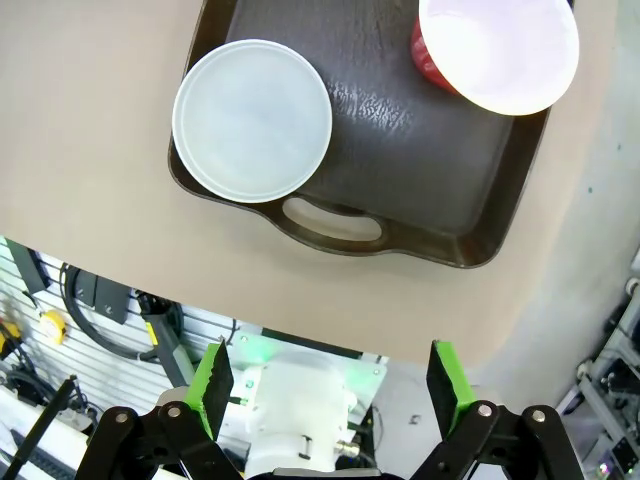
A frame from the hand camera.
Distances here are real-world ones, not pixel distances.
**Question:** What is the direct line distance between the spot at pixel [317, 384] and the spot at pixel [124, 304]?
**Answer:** 0.329 meters

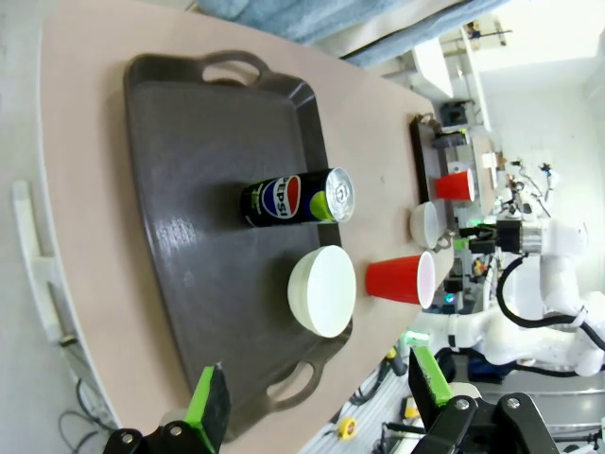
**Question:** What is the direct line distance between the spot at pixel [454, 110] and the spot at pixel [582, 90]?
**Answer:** 2.110 meters

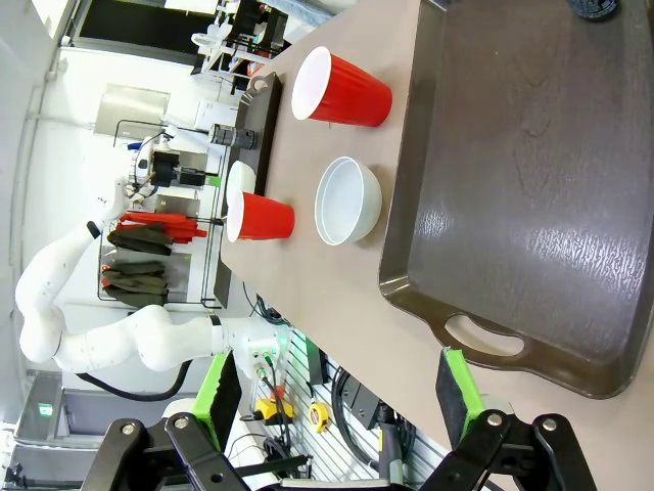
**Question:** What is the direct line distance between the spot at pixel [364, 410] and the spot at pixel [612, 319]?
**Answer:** 0.540 meters

